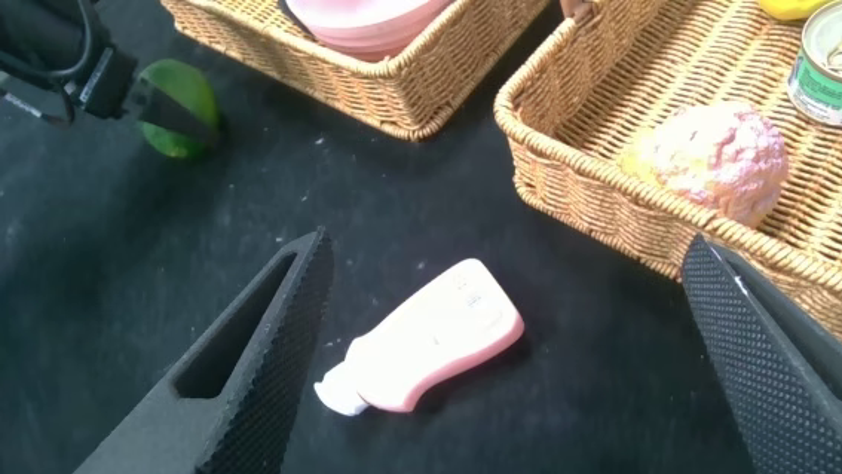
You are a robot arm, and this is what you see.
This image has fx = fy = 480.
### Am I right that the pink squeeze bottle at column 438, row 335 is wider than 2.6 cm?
Yes.

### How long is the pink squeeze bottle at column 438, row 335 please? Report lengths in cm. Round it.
11 cm.

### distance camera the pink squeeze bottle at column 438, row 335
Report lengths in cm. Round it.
25 cm.

